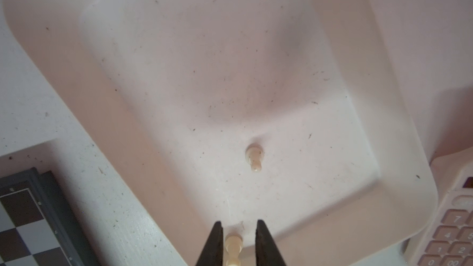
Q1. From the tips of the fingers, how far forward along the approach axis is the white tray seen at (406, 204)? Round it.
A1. 4 cm from the fingertips.

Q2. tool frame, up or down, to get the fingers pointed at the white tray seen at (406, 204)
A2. It's down in the gripper's frame.

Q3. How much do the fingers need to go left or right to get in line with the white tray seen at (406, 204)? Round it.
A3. It comes to 14 cm to the right.

